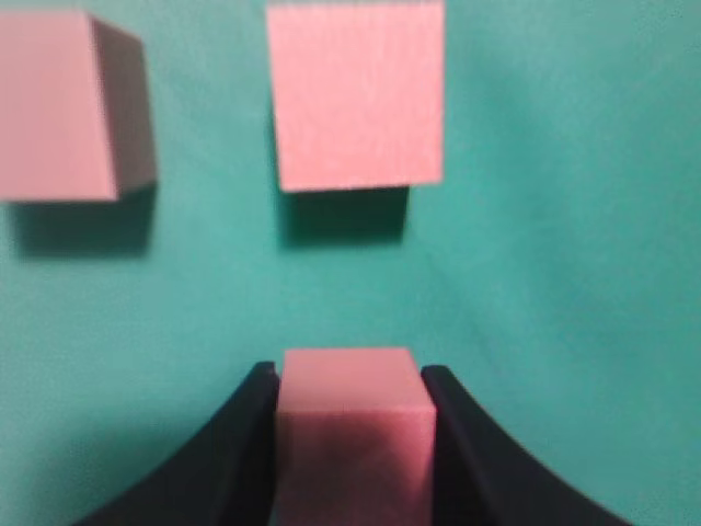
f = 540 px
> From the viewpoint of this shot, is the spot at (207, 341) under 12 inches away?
Yes.
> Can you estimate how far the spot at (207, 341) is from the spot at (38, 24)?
Around 3.1 inches.
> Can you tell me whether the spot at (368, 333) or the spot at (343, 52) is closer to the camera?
The spot at (343, 52).
